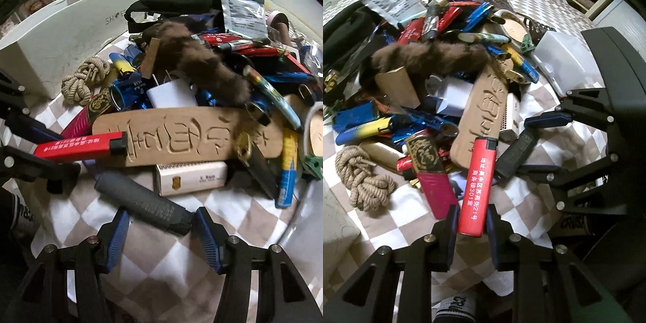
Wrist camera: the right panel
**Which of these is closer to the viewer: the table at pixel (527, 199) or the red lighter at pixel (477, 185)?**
the red lighter

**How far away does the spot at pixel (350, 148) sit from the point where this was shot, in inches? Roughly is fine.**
4 in.

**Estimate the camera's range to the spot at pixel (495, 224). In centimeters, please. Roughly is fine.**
About 9 cm.

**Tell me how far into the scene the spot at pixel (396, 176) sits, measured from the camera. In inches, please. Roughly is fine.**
Somewhere near 4 in.

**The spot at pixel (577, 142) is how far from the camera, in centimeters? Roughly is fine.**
Looks like 16 cm.

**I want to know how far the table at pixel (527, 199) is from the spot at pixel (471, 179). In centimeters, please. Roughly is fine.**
About 6 cm, straight-line.

